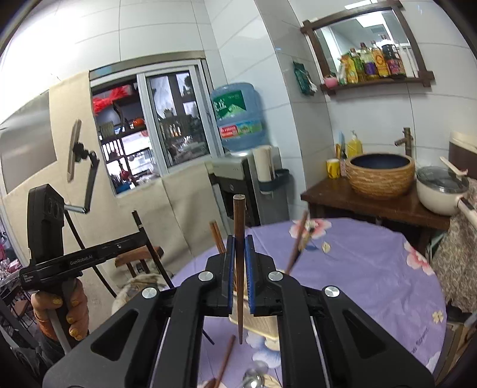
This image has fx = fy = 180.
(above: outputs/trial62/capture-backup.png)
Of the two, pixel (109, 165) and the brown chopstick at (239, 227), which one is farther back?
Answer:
pixel (109, 165)
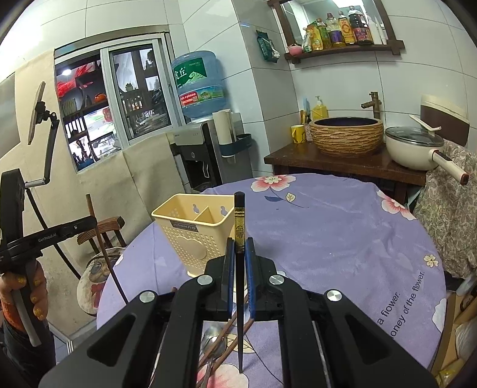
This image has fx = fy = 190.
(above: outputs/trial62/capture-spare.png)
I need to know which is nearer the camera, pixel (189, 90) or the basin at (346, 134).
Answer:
basin at (346, 134)
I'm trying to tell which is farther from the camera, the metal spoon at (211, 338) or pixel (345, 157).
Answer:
pixel (345, 157)
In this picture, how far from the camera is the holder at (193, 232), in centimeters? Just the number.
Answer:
25.0
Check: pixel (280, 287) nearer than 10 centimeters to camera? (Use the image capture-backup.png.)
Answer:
yep
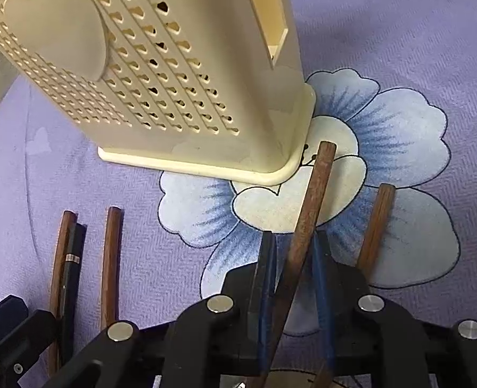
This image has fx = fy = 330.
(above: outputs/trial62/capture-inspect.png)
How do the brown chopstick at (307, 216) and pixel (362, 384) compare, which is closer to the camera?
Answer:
pixel (362, 384)
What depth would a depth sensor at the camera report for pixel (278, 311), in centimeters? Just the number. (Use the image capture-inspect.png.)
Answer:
11.6
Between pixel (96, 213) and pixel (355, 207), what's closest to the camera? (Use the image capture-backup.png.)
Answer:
pixel (355, 207)
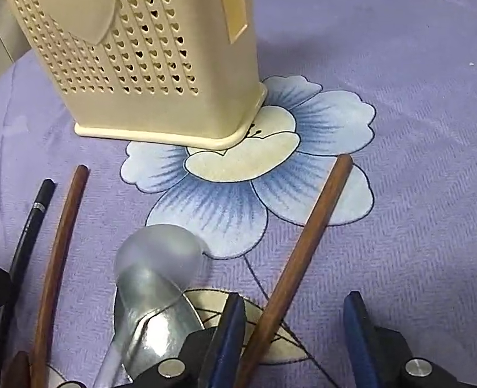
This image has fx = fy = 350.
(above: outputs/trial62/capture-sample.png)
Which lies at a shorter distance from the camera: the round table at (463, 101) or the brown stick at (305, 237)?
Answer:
brown stick
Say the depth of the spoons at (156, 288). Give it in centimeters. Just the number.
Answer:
13.2
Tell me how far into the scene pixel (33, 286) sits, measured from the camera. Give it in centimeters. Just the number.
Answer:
15.7
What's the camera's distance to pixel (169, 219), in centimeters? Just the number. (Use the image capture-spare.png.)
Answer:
26.3
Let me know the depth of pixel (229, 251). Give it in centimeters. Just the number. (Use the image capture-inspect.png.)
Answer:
14.1
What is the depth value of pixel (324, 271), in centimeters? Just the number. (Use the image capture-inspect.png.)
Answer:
9.0
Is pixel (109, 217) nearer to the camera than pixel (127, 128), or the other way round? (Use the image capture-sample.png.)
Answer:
pixel (109, 217)
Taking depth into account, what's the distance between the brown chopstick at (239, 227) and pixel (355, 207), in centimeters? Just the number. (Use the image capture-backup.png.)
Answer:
76.0
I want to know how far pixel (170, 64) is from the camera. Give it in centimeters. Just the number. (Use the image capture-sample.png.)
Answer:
15.9
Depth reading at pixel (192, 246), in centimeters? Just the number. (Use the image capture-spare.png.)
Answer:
27.2
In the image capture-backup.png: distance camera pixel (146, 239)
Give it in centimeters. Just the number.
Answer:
20.4
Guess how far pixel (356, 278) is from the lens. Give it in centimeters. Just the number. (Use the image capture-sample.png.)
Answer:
12.6
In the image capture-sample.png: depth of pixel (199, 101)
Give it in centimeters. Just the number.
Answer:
17.0
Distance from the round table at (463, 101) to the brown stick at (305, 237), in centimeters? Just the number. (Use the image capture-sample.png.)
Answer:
13.8
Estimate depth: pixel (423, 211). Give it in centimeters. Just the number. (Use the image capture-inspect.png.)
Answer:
11.7
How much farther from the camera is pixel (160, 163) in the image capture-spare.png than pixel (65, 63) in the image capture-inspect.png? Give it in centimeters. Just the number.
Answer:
97.1
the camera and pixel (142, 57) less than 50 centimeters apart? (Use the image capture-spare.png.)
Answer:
nope
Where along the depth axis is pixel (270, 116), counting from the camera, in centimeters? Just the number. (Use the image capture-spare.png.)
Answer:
96.4
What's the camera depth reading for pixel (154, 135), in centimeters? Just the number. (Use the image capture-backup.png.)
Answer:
98.2
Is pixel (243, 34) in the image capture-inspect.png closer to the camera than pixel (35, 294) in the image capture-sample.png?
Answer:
yep
